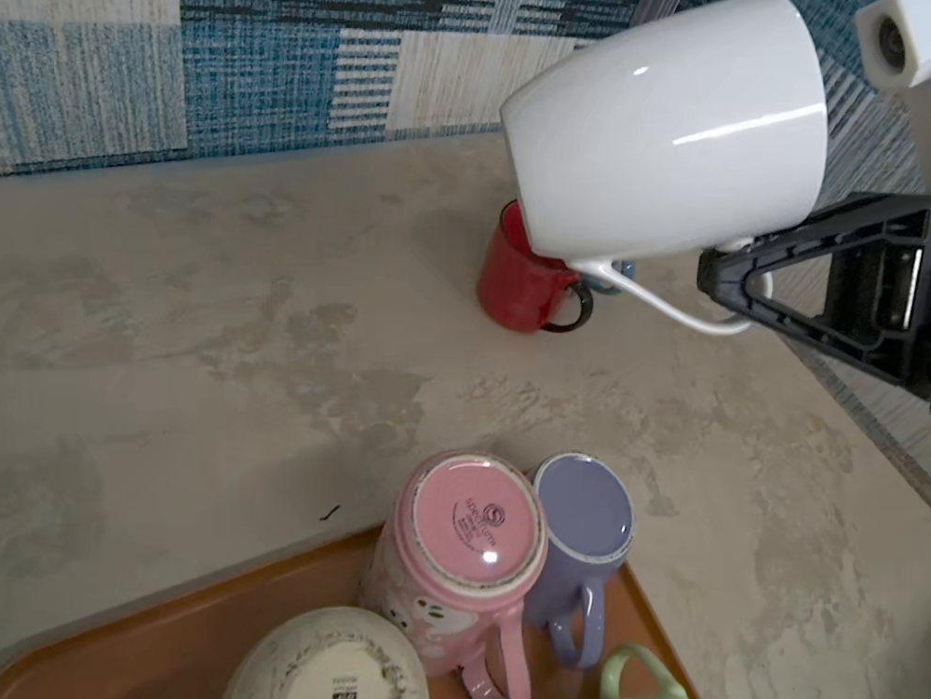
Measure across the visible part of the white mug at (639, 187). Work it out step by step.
Actual span ≈ 10.3 cm
Opposite edges: (523, 215), (825, 143)
Span in pixels = √((825 - 523)² + (215 - 143)²) = 310 px
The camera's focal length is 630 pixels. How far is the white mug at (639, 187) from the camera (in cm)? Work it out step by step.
Depth = focal length · actual span / span in pixels = 630 · 10.3 / 310 = 20.9 cm
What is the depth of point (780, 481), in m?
0.616
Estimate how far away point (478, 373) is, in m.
0.551
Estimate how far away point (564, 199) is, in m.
0.215
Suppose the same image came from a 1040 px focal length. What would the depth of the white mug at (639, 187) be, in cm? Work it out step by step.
Depth = focal length · actual span / span in pixels = 1040 · 10.3 / 310 = 34.6 cm
